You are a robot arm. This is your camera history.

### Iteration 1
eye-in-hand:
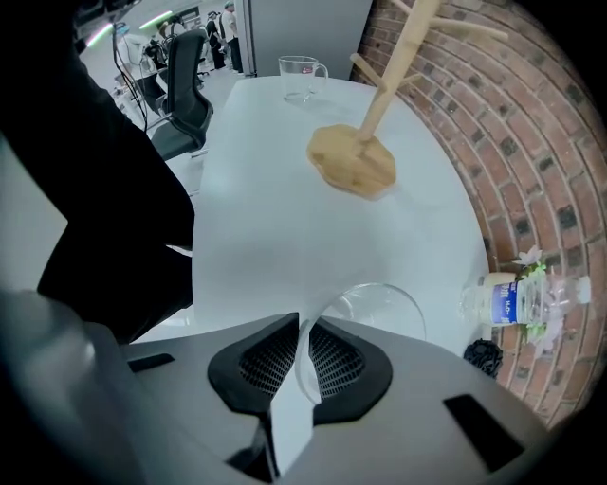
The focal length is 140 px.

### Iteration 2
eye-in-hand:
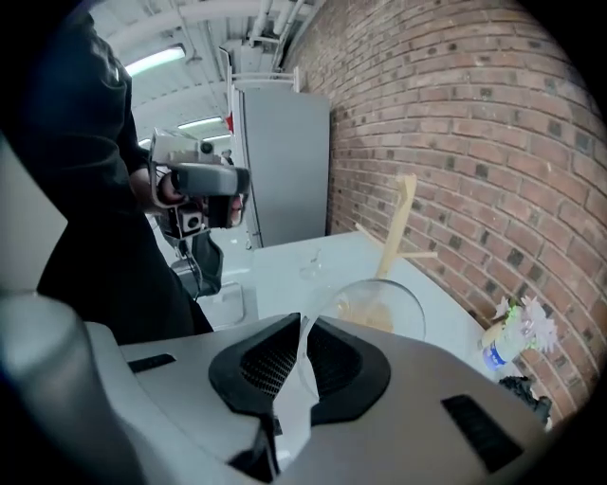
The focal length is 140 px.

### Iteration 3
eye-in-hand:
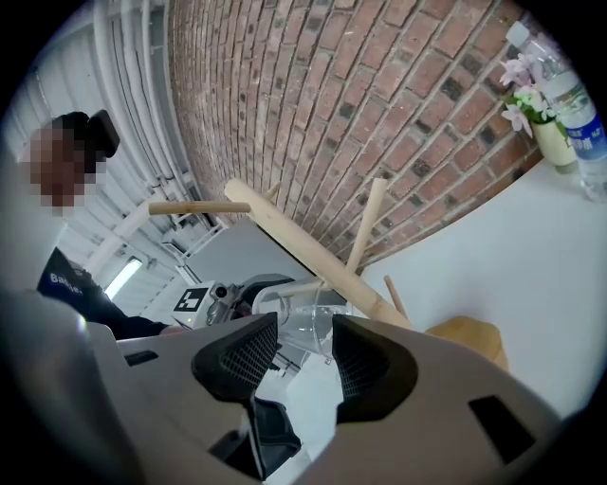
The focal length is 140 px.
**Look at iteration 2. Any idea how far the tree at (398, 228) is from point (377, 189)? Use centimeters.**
54.2

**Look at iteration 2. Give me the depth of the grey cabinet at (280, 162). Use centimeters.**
74.4

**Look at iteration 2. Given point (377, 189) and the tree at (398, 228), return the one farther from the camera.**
point (377, 189)

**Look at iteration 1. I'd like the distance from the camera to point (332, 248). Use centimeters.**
17.8

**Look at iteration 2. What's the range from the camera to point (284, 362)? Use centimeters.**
8.5

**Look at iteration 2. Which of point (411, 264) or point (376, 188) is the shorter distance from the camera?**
point (411, 264)

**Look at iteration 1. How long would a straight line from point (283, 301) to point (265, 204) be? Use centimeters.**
12.7

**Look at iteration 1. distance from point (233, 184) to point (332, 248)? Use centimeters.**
16.9

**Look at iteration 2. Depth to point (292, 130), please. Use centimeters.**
67.4

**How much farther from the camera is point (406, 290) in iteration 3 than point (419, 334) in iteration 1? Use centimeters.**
15.3

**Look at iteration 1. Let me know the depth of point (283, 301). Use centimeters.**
15.8

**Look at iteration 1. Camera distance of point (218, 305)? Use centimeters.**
15.1

